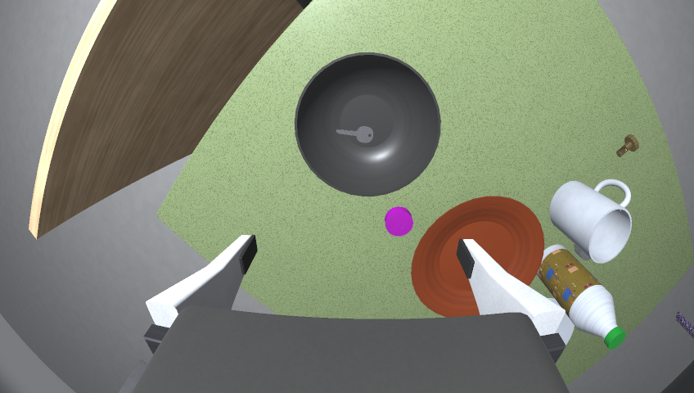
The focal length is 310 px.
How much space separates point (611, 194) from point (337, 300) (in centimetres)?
51.4

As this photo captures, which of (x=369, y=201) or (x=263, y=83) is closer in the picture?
(x=263, y=83)

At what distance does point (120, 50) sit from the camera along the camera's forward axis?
0.226 m

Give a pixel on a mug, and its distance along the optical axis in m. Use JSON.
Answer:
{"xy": [585, 214], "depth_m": 0.338}

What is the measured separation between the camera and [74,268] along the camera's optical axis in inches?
59.25

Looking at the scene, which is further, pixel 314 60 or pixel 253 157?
pixel 253 157

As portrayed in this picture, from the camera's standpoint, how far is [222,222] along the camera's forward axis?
0.461m

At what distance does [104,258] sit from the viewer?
1.439 meters

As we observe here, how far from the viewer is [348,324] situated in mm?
53

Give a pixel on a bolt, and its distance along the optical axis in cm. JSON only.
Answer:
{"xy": [628, 145], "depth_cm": 36.1}

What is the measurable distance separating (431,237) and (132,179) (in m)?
0.511

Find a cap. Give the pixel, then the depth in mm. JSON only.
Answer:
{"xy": [398, 221], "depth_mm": 427}

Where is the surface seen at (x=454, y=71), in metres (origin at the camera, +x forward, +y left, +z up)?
(0.369, -0.139, 0.162)

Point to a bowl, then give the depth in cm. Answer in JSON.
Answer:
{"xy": [376, 106], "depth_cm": 38.8}

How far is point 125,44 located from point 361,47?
27.4 cm

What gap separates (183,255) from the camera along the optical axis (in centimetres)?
137.9

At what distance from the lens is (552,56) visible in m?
0.348

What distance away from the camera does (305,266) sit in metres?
0.479

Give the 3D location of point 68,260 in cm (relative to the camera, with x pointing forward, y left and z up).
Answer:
(148.7, 185.9, -42.9)

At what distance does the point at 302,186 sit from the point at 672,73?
1.918 meters

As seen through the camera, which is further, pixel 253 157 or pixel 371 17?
pixel 253 157

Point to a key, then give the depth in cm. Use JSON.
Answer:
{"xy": [359, 133], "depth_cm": 39.6}

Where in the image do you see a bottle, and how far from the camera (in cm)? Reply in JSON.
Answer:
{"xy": [580, 295], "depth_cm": 33.5}
